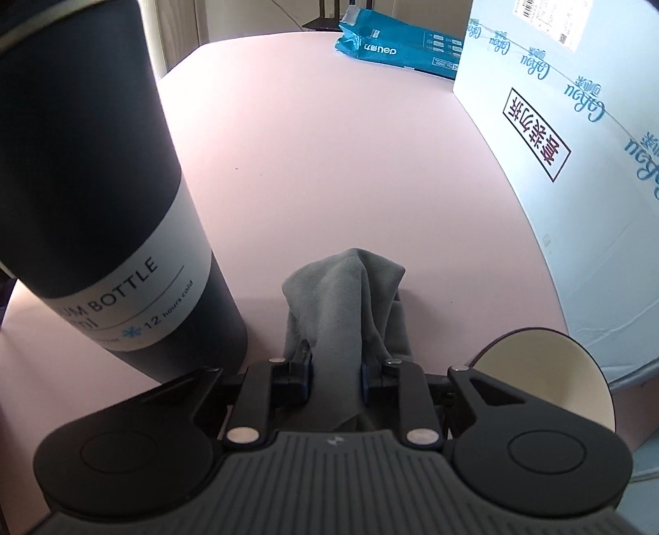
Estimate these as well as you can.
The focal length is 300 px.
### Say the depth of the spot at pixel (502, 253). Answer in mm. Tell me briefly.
In camera coordinates, the spot at pixel (502, 253) has a depth of 224 millimeters.

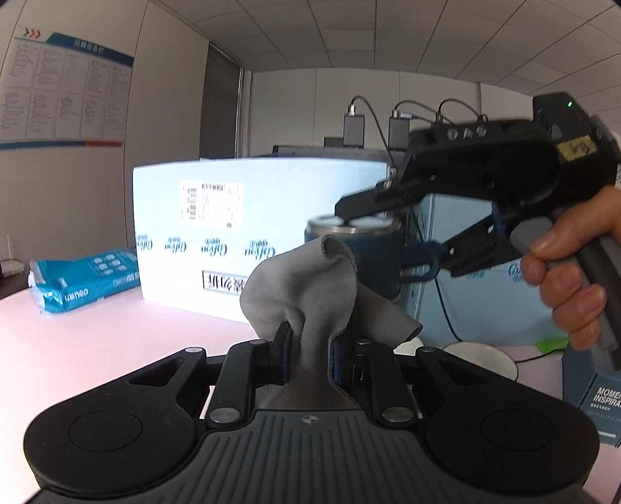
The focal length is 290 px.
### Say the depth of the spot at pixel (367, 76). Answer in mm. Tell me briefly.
In camera coordinates, the spot at pixel (367, 76) has a depth of 3591 millimeters.

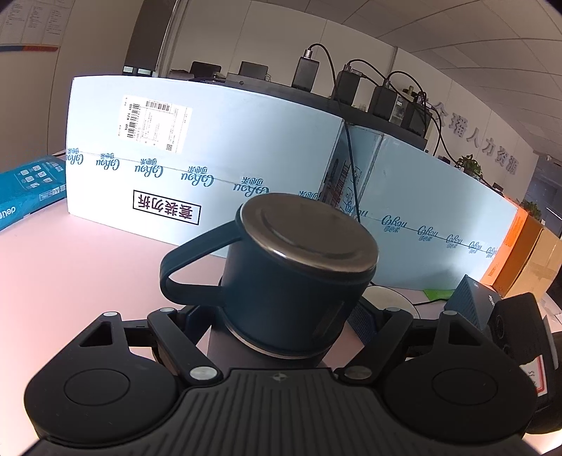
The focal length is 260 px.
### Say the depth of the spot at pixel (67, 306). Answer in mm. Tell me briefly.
In camera coordinates, the spot at pixel (67, 306) has a depth of 249 millimeters.

